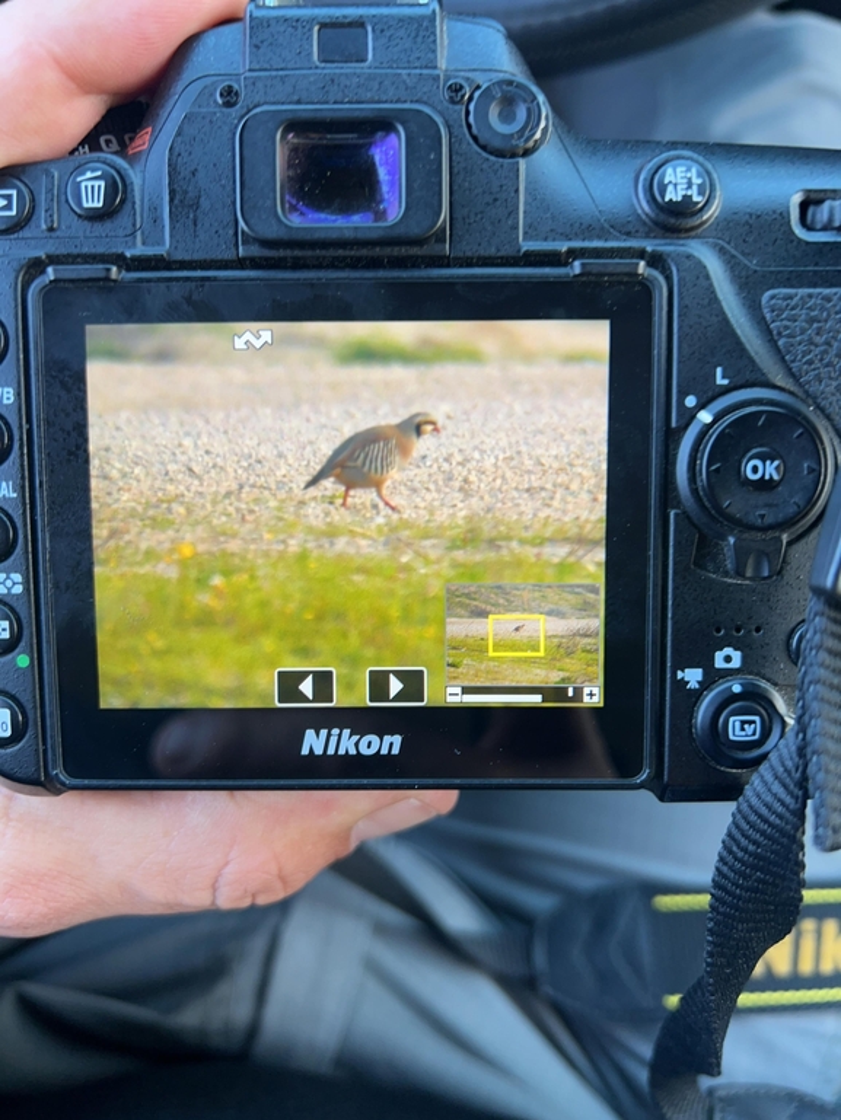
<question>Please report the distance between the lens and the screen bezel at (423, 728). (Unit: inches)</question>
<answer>7.8 inches.</answer>
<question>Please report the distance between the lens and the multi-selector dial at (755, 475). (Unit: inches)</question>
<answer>7.6 inches.</answer>
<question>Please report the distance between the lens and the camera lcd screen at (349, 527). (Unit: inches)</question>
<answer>7.6 inches.</answer>
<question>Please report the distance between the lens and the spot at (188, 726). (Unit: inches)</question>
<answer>7.8 inches.</answer>
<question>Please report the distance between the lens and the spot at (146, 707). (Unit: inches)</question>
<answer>7.8 inches.</answer>
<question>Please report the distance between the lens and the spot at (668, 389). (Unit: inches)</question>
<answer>7.6 inches.</answer>
